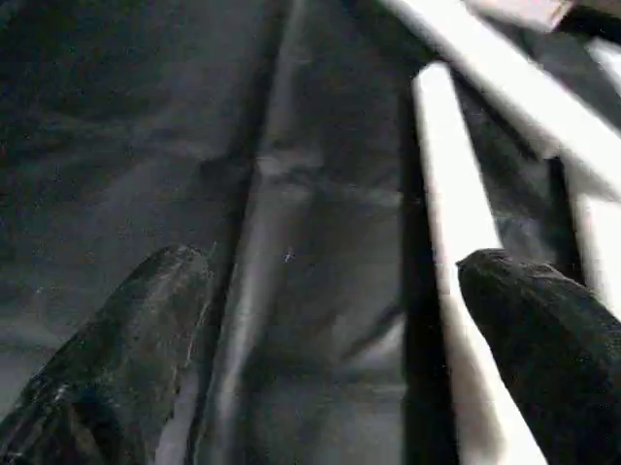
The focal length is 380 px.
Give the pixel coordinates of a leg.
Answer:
[456,262]

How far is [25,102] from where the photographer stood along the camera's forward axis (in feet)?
0.697

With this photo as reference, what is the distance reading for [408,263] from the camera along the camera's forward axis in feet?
0.699

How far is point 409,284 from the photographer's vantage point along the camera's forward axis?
20.5 centimetres

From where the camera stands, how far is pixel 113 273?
0.167 metres

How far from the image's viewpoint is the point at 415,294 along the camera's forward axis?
0.202 m

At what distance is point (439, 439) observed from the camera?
0.534 ft
